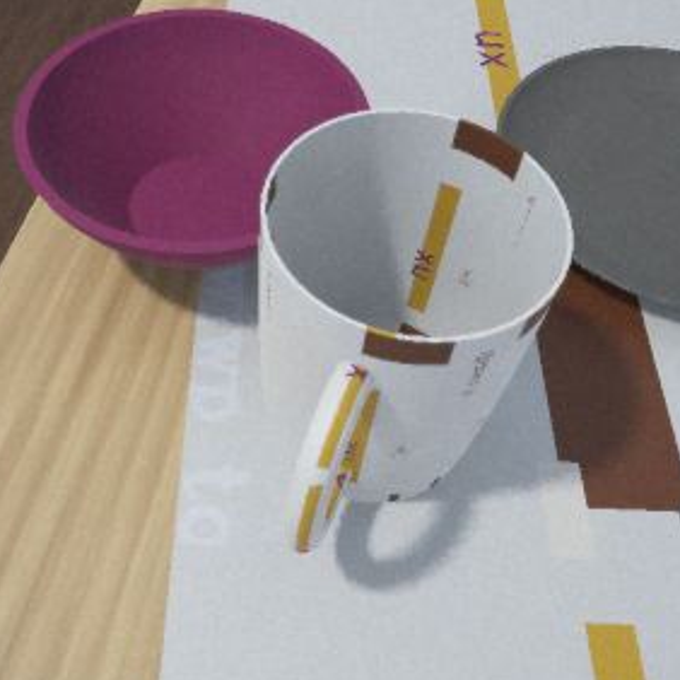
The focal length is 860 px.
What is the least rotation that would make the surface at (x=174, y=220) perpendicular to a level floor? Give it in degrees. 90°
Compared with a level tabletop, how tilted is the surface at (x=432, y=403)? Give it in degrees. 89°
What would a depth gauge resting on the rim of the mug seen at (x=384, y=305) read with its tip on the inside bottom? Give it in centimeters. 9.2 cm
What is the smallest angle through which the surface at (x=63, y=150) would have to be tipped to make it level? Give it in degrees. 57°
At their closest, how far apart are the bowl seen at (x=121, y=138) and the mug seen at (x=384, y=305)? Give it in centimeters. 0.6 cm
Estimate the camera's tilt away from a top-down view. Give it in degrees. 35°
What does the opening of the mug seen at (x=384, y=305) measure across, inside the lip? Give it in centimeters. 7.6 cm
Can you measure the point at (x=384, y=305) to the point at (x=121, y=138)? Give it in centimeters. 12.7 cm
